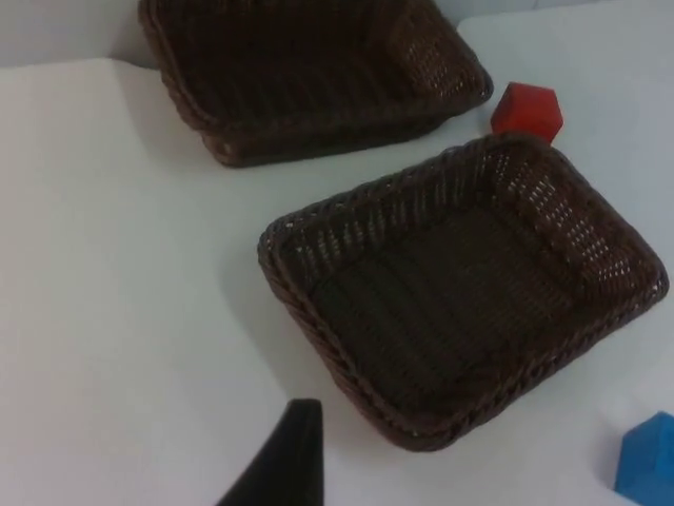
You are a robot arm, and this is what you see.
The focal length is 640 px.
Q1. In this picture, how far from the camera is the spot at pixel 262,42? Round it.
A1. Roughly 63 cm from the viewpoint.

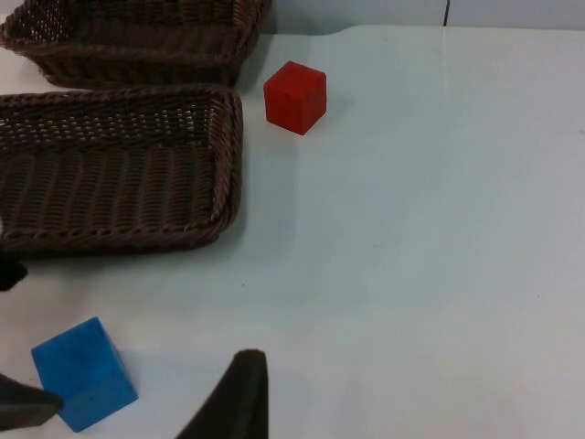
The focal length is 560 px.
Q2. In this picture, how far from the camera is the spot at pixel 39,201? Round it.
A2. Roughly 53 cm from the viewpoint.

